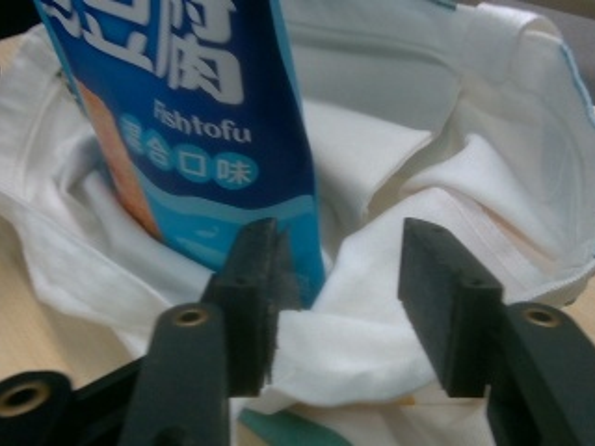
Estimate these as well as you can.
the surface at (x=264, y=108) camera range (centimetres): 12.5
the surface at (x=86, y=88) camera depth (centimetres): 15.2
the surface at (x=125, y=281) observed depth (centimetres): 14.3
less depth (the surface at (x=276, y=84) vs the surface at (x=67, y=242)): surface at (x=276, y=84)
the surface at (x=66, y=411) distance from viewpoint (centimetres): 5.6
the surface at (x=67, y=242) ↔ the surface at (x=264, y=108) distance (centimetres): 9.9
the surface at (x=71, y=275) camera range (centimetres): 16.1
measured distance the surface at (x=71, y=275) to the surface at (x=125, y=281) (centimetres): 3.4
